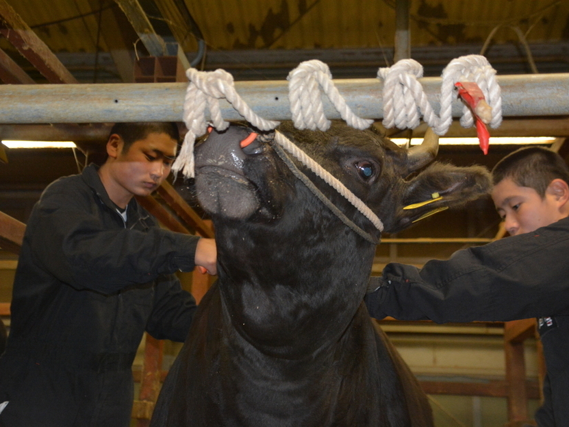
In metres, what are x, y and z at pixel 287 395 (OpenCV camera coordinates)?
(0.01, 0.60, 1.81)

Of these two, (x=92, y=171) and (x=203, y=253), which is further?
(x=92, y=171)

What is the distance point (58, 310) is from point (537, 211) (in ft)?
7.50

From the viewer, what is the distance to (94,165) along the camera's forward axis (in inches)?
114

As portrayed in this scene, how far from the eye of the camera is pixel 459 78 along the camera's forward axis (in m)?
1.22

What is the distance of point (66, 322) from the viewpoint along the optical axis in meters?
2.65

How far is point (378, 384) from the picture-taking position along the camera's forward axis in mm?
2194

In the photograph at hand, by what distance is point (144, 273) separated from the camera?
203 centimetres

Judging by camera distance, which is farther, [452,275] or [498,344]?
[498,344]

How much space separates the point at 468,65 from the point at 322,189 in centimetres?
56

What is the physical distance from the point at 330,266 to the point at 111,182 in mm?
1680

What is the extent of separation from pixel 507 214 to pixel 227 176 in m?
1.76

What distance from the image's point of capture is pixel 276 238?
1566 mm

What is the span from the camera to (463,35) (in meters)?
5.17

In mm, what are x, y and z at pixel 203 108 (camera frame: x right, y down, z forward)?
(-179, -232, 1225)

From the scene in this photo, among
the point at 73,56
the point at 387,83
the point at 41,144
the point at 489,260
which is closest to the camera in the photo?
the point at 387,83

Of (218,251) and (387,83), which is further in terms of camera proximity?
(218,251)

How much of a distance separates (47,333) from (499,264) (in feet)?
6.62

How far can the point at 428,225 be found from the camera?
29.5ft

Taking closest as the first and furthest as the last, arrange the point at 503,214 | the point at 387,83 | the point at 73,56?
the point at 387,83 → the point at 503,214 → the point at 73,56

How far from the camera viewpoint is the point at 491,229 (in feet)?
28.6

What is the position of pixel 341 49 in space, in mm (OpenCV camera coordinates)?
(552, -1588, 5351)

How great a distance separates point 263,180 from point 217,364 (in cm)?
83
